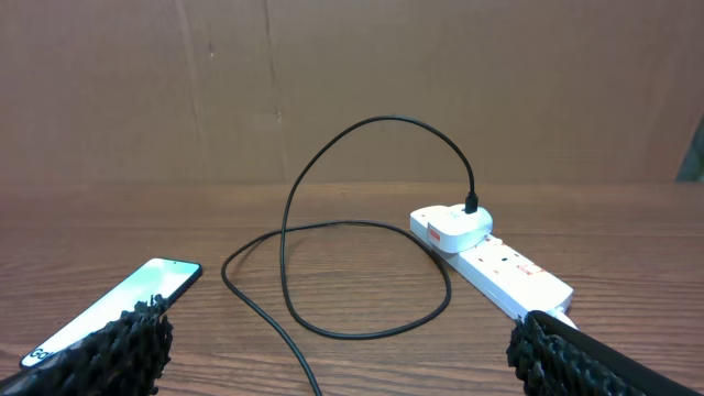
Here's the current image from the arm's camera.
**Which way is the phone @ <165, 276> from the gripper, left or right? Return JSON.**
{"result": "left"}

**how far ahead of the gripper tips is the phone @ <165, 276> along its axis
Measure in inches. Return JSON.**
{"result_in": 10.0}

